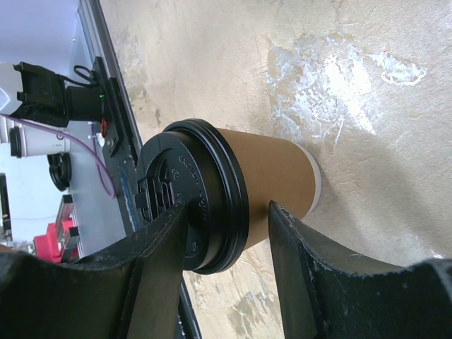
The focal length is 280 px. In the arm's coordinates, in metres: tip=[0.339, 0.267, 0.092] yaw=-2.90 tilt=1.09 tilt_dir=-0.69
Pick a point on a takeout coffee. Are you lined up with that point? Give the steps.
Takeout coffee: pixel (272, 176)
Spot straight below the gripper: (228, 207)
Offset right in the picture ≈ 0.012 m
Offset up in the picture ≈ 0.016 m
Picture right, in the arm's axes = (cos(yaw), sin(yaw)) = (cos(-2.90), sin(-2.90)) = (-0.971, -0.239)
Picture up, in the arm's axes = (-sin(yaw), cos(yaw)) = (0.239, -0.971)
Move = offset right · picture right + offset up · picture up = 0.012 · (-0.971, -0.239) + 0.016 · (0.239, -0.971) = (-0.008, -0.018) m
Goal = tip + move = (0.339, 0.267) + (-0.008, -0.018) = (0.331, 0.249) m
Length of the move = √((-0.008)² + (-0.018)²) = 0.01970 m
Lined up (within 0.02 m)? 0.01970 < 0.02, so yes
